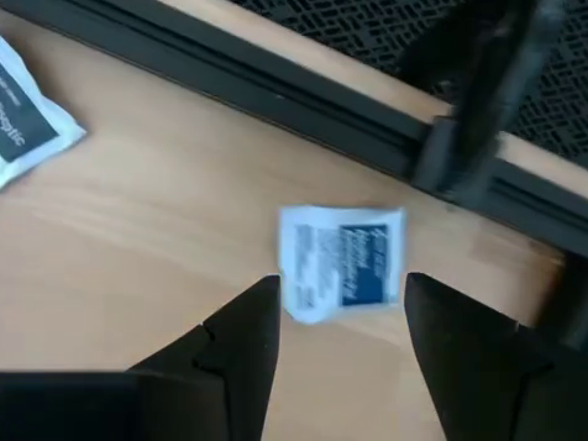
How far is it, along the gripper's heading, from the fingertips to the black frame rail @ (278, 88)?
=> around 50 mm
L/R offset to the black frame rail @ (278, 88) from the tips?
=> left 19 mm
From the camera's perspective on the wrist, up or down to point at the black frame rail @ (278, 88)?
=> up
